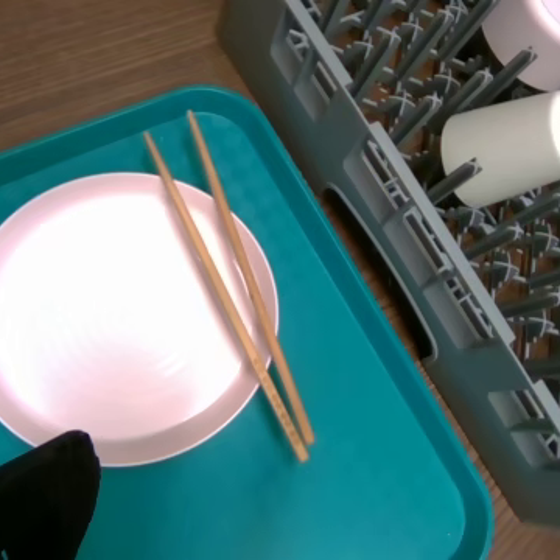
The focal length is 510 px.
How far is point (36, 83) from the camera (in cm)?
35.4
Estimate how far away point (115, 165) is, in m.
0.355
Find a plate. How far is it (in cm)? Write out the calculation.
Pixel: (101, 355)
Edges: (28, 202), (153, 461)
Size in pixels = √((153 − 28)² + (461 − 202)²) = 288 px
Physical size ≈ 17.9 cm
Depth = focal length × physical size / size in pixels = 510 × 17.9 / 288 = 31.7 cm
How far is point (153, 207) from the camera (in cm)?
34.8
